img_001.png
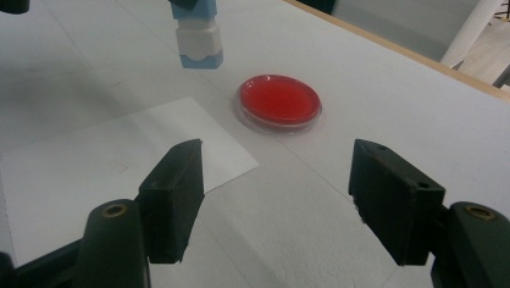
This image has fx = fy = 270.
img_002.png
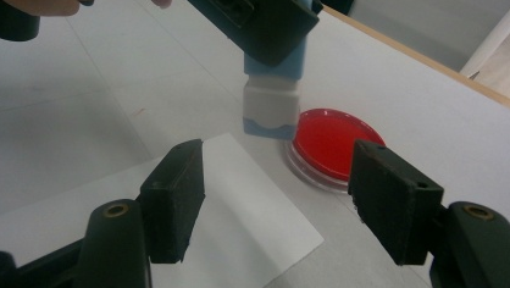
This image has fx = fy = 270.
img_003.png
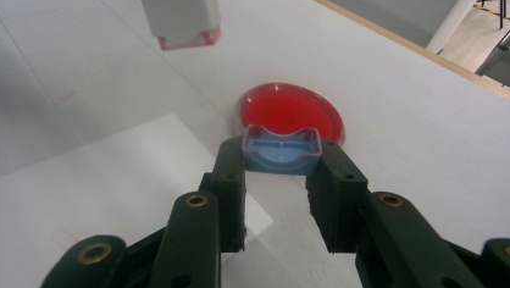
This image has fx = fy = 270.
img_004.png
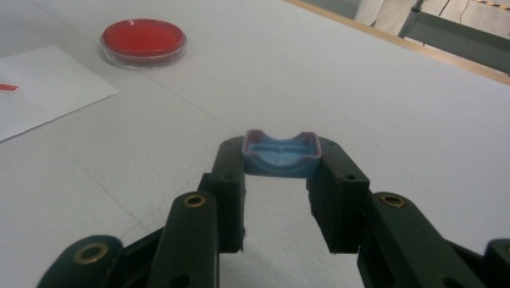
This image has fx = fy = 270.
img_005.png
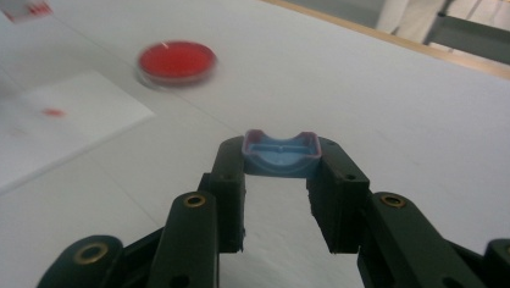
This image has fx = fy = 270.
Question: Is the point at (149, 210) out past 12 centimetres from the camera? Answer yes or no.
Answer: Yes

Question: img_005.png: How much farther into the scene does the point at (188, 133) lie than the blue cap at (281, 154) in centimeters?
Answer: 12.9 centimetres

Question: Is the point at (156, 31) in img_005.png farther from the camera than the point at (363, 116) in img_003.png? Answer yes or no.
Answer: Yes

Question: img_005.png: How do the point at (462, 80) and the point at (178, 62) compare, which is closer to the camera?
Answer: The point at (178, 62)

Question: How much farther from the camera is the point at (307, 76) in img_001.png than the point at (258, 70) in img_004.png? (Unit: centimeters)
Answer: 4.2 centimetres

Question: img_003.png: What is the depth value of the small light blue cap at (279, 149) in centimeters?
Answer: 8.2 centimetres

